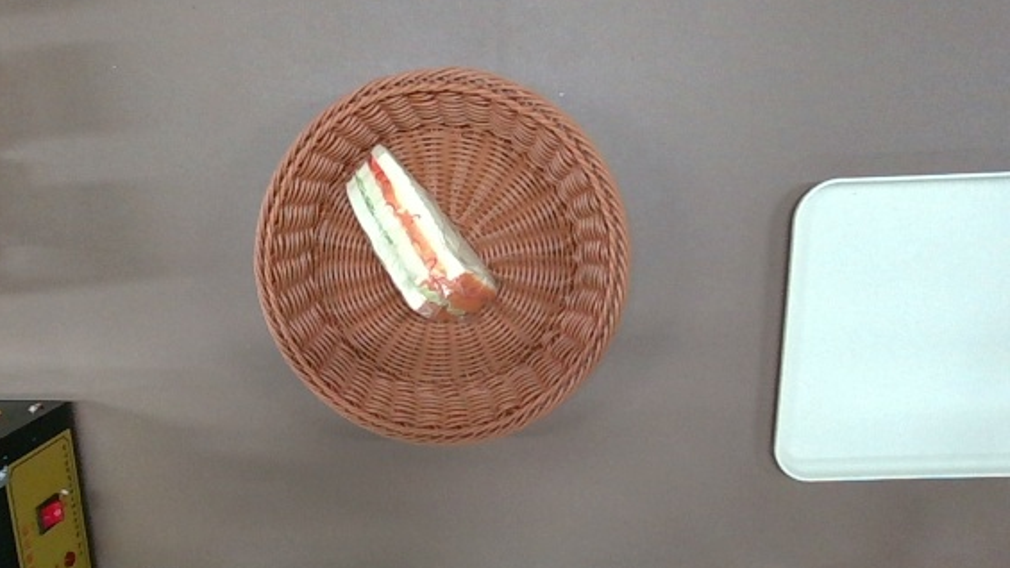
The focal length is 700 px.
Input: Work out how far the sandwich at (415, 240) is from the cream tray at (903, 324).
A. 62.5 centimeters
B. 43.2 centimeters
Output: B
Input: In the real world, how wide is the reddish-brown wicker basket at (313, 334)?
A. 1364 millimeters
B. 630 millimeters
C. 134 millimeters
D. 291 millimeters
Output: D
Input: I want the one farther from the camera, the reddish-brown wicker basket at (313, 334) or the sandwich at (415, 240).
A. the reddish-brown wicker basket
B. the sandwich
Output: A
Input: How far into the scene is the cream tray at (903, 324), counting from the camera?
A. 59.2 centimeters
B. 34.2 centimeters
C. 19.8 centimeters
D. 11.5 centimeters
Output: A
